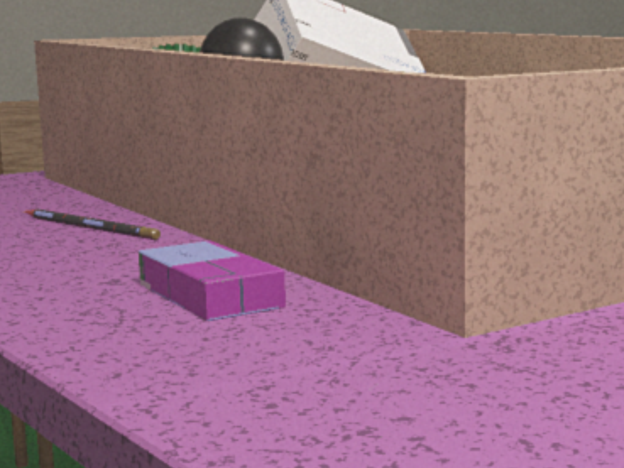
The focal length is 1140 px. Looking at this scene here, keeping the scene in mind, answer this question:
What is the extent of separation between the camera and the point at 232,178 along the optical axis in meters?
0.715

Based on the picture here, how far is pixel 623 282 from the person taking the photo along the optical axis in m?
0.577

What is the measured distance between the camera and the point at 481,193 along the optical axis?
0.519 metres

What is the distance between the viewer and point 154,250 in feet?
2.087

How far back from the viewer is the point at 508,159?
524mm

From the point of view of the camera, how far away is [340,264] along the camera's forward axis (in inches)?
24.26

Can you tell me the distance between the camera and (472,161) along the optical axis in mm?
513

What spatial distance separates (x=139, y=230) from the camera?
0.767m
